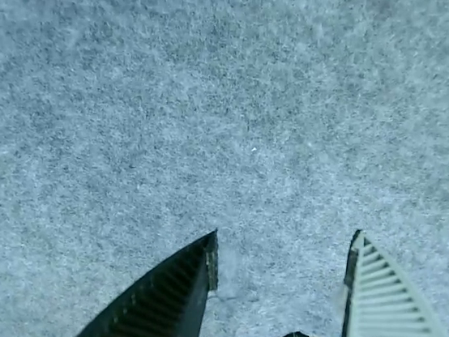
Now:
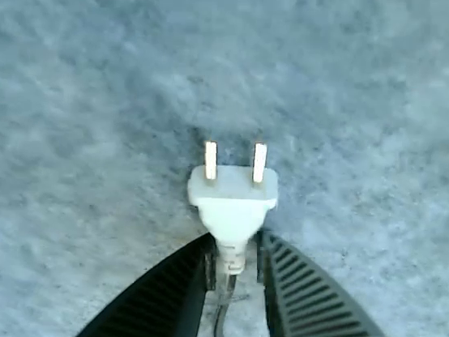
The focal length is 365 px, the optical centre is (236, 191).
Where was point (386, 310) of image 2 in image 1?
out of view
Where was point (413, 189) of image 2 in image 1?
out of view
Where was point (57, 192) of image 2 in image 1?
[323, 81]
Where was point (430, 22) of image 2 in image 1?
out of view
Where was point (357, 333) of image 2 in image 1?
on the gripper
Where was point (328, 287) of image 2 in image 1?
on the gripper
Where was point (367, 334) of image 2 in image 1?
on the gripper
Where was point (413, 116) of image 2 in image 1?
out of view
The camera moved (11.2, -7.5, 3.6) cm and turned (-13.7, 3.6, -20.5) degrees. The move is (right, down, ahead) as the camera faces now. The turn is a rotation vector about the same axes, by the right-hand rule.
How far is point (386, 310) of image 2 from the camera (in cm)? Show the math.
Same point in image 1: out of view, so can't triangulate
Depth by eye ~ 13.6 cm
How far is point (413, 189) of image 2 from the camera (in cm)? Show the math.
Same point in image 1: out of view, so can't triangulate
Depth by eye ~ 10.1 cm
